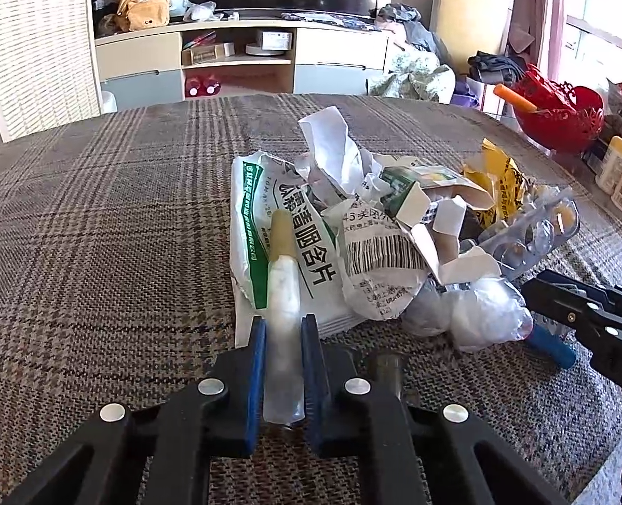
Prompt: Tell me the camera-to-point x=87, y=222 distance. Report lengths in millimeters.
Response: 188

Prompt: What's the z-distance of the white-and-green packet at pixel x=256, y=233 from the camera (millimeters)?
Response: 152

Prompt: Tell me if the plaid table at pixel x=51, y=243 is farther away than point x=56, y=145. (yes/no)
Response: No

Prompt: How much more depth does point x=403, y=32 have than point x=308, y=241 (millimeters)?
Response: 1261

